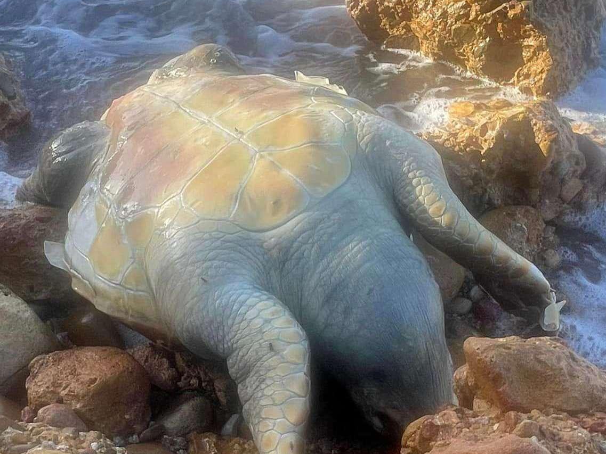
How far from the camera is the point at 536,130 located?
318 cm

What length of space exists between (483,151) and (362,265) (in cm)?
140

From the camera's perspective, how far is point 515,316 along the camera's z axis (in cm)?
313

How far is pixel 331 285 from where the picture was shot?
2.28m

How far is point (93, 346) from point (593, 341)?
8.66ft

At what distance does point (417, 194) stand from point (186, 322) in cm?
115

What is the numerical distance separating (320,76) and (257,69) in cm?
71

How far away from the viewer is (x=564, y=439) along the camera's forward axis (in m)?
1.54

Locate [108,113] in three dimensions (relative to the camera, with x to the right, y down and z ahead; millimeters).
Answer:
(-1190, -698, 3535)

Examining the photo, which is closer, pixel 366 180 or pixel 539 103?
pixel 366 180

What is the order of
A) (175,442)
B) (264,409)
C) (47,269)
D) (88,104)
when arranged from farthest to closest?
1. (88,104)
2. (47,269)
3. (175,442)
4. (264,409)

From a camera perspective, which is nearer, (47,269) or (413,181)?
(413,181)

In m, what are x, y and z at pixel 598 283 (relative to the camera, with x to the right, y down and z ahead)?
(1.75, 0.34, 3.45)

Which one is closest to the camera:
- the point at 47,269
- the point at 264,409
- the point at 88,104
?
the point at 264,409

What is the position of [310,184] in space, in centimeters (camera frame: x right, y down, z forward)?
(3, -17, 240)

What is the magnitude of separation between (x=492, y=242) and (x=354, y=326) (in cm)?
84

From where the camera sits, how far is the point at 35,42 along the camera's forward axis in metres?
5.85

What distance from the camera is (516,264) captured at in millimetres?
2658

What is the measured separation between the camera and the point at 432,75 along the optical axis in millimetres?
4945

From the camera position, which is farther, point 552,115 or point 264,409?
point 552,115

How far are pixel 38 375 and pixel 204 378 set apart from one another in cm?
72

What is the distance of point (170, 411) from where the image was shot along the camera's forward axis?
8.51 ft

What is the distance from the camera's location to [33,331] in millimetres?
2710
